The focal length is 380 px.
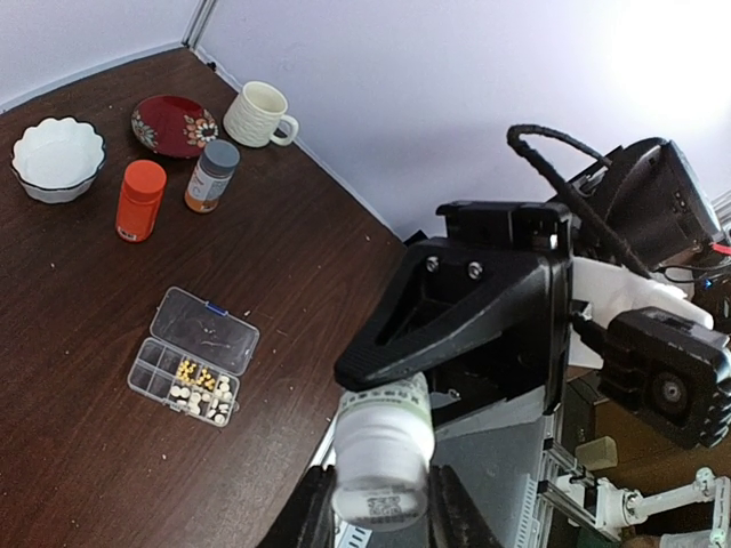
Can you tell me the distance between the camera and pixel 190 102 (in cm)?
58.2

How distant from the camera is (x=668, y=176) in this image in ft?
0.482

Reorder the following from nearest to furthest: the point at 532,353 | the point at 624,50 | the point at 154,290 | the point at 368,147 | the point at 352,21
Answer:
the point at 532,353, the point at 154,290, the point at 624,50, the point at 352,21, the point at 368,147

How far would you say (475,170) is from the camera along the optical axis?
70.7 cm

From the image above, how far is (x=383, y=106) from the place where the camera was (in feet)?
2.270

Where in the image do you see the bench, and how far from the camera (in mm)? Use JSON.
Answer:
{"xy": [69, 343], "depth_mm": 338}

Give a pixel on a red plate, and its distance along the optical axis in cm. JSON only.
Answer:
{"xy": [171, 123], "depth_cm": 55.4}

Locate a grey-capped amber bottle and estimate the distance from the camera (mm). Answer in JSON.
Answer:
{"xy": [211, 175], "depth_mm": 465}

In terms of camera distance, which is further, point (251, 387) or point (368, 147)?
point (368, 147)

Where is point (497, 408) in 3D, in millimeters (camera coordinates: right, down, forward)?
(46, 46, 136)

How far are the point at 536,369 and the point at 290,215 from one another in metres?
0.560

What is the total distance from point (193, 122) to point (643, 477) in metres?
2.978

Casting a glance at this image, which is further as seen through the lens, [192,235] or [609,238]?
[192,235]

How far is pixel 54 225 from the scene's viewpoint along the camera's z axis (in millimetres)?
372

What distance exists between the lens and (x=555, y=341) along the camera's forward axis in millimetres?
144

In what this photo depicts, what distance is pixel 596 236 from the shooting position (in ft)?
0.589

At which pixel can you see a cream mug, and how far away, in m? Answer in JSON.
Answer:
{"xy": [260, 114], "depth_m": 0.594}

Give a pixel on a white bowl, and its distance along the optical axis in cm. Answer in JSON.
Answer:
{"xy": [51, 158], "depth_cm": 38.7}

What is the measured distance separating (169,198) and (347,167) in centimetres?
40.1

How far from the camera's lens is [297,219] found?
646 mm

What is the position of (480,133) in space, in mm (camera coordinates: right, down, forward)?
(193, -283, 660)

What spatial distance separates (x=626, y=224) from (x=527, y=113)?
53.4 centimetres

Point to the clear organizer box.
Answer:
[217,329]
